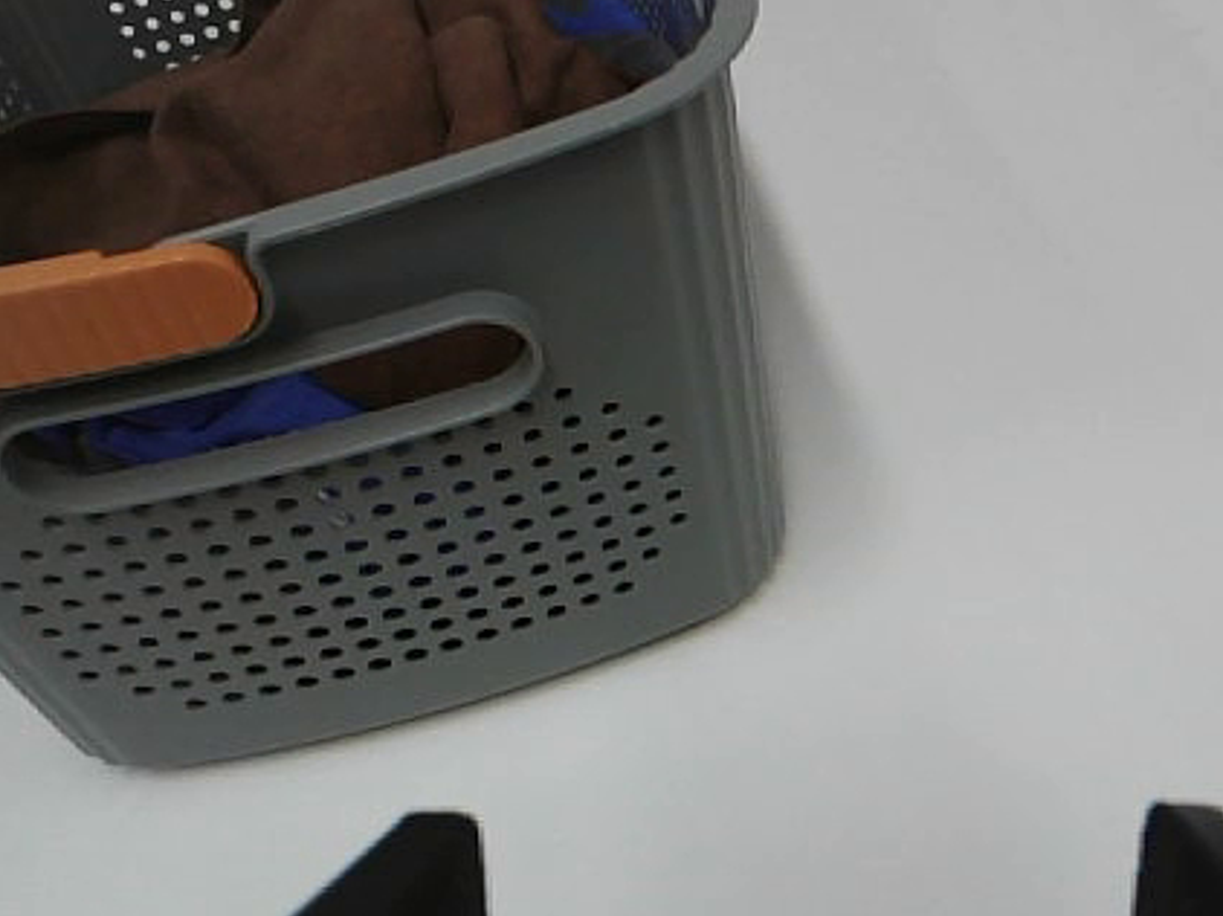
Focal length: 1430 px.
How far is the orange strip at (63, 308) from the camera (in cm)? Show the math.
True span ≈ 2.5 cm
Edges: (55, 259), (76, 382)
Span in pixels = √((76 - 55)² + (382 - 259)²) = 125 px
Depth = focal length · true span / span in pixels = 1430 · 2.5 / 125 = 28.6 cm
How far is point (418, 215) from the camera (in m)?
0.297
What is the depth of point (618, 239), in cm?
32.2
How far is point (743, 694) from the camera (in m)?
0.436
